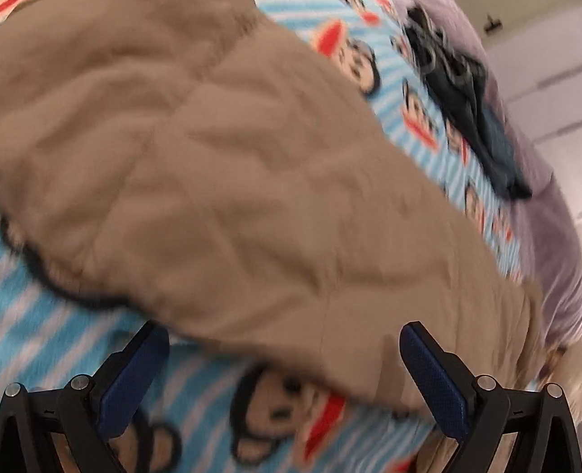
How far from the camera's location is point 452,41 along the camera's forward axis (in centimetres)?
47.1

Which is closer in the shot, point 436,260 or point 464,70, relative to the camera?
point 436,260

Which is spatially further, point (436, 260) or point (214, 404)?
point (436, 260)

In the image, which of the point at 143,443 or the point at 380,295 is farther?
the point at 380,295

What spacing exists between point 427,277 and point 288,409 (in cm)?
9.6

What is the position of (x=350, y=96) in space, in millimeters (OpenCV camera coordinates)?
(30, -69, 123)

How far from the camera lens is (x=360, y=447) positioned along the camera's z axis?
0.113 m

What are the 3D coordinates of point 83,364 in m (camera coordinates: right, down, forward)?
(-0.065, 0.040, 0.062)

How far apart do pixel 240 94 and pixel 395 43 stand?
0.236 m

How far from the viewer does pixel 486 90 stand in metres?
0.528

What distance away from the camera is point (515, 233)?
1.535ft

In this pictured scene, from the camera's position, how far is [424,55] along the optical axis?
261 mm

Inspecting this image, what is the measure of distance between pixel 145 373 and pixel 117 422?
0.065 feet

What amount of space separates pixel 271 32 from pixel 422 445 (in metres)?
0.265

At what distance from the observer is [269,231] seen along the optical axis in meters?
0.087

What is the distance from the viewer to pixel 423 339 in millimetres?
89

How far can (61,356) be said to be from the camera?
0.058m

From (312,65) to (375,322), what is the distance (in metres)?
0.117

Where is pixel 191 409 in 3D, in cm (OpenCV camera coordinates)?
(-3.4, 6.0, 7.9)

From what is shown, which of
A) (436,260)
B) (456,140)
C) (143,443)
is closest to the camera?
(143,443)

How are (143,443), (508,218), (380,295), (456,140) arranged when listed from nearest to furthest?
(143,443) < (380,295) < (456,140) < (508,218)

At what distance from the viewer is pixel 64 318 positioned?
2.42 inches
